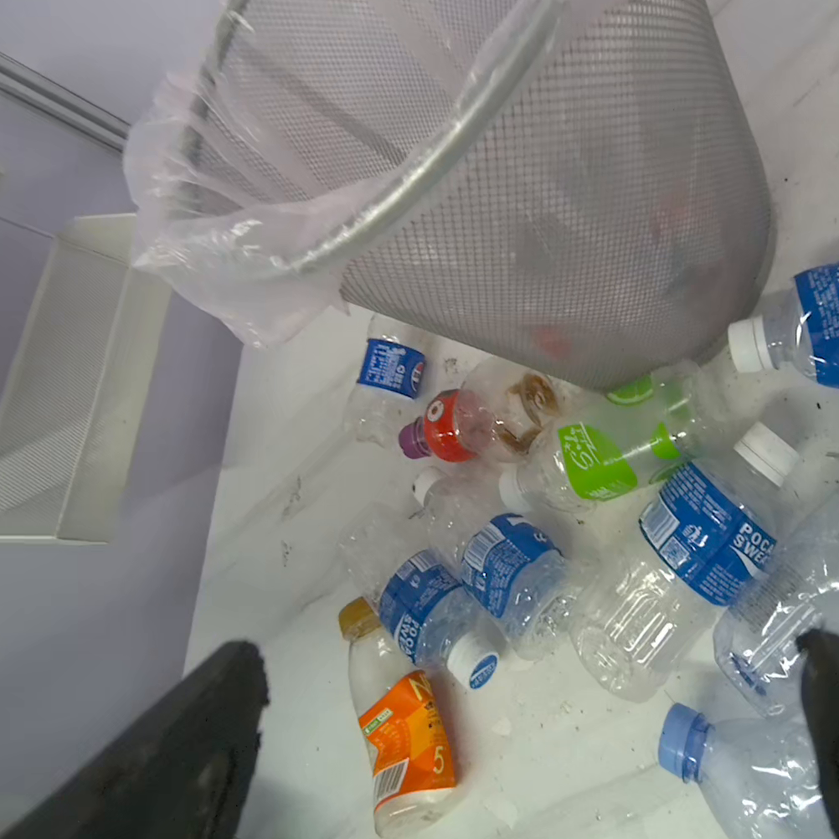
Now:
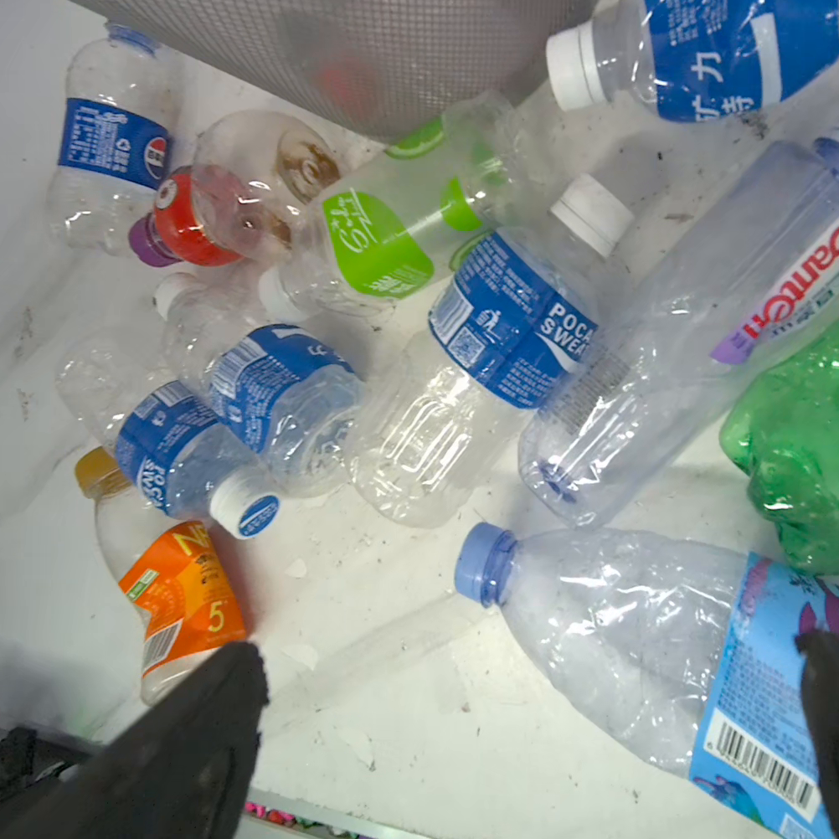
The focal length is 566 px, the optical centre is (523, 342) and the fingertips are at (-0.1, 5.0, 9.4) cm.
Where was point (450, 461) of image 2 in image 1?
[659, 645]
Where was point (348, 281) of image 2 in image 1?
[575, 489]
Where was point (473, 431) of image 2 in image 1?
[678, 621]
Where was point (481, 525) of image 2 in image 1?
[676, 705]
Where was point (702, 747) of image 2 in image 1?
out of view
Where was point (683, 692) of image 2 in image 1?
out of view
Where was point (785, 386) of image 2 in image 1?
out of view
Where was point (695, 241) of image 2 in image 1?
out of view
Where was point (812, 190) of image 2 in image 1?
out of view
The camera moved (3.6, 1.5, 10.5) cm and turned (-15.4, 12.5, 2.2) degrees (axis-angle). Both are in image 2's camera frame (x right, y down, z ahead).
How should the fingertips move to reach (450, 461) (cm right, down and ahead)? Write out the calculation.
In image 1: (659, 645)
Lens distortion: small
With the camera's turn undone = (659, 645) rotated by (15.4, -12.5, -2.2) degrees = (533, 462)
Shift in x = 533 - 450 = 83 px
Pixels from centre = 533 - 523 = 10 px
Depth = (focal length × move right - pixels from centre × move ahead) / shift = (566 × 3.6 - 10 × 10.5) / 83 = (2037.6 - 105) / 83 = 1932.6 / 83 = 23.3 cm
Right of the camera ≈ -3.0 cm
Down from the camera ≈ 4.6 cm
Offset = (right, down, depth) - fingertips = (-3.0, 4.6, 23.3) - (-0.1, 5.0, 9.4) = (-2.9, -0.4, 13.9) cm
Would closing now pinch that exact spot? no
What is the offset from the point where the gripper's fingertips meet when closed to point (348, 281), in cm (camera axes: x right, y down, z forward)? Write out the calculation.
In image 1: (575, 489)
Lens distortion: small
With the camera's turn undone = (575, 489) rotated by (15.4, -12.5, -2.2) degrees = (453, 334)
Shift in x = 453 - 348 = 105 px
Pixels from centre = 453 - 523 = -70 px
Depth = (focal length × move right - pixels from centre × move ahead) / shift = (566 × 3.6 - (-70) × 10.5) / 105 = (2037.6 - (-735)) / 105 = 2772.6 / 105 = 26.4 cm
Right of the camera ≈ -8.2 cm
Down from the camera ≈ -2.7 cm
Offset = (right, down, depth) - fingertips = (-8.2, -2.7, 26.4) - (-0.1, 5.0, 9.4) = (-8.1, -7.7, 17.0) cm
Would closing now pinch that exact spot? no
